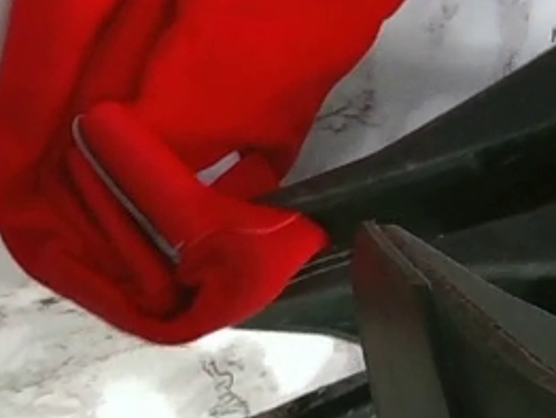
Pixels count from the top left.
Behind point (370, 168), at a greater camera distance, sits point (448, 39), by 0.09 m.
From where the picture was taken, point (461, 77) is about 0.31 m away.
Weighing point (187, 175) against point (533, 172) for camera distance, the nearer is point (187, 175).
